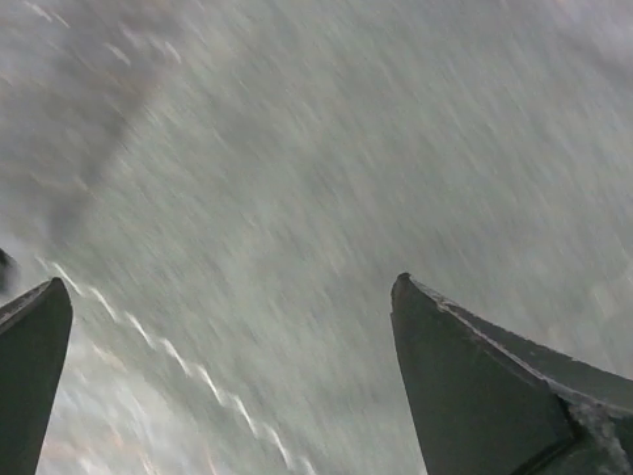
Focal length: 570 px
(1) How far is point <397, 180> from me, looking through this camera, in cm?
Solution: 27.4
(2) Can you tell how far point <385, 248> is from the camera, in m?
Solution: 0.276
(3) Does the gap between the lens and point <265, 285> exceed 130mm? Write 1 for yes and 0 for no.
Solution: 1
